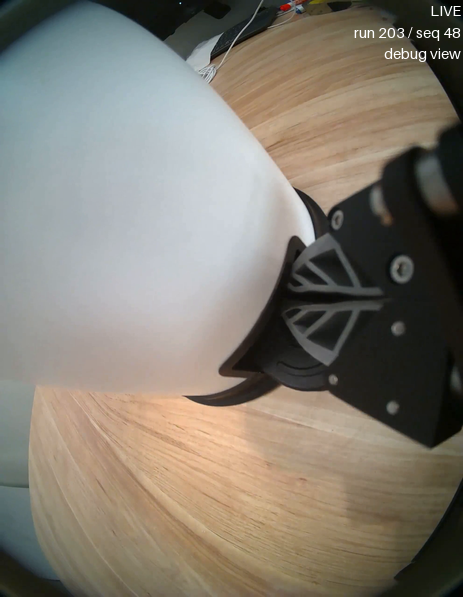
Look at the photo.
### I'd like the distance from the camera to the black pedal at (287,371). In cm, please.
10.2 cm

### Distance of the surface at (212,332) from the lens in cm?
8.3 cm

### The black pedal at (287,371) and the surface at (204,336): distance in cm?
4.5 cm

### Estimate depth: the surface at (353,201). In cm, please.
6.3 cm

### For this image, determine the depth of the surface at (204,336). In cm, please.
8.2 cm

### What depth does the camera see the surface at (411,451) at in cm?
7.9 cm

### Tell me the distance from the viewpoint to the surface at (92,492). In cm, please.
22.9 cm

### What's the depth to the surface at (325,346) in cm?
7.8 cm

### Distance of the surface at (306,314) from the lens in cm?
8.8 cm

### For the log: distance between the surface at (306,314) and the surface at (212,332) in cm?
3.8 cm

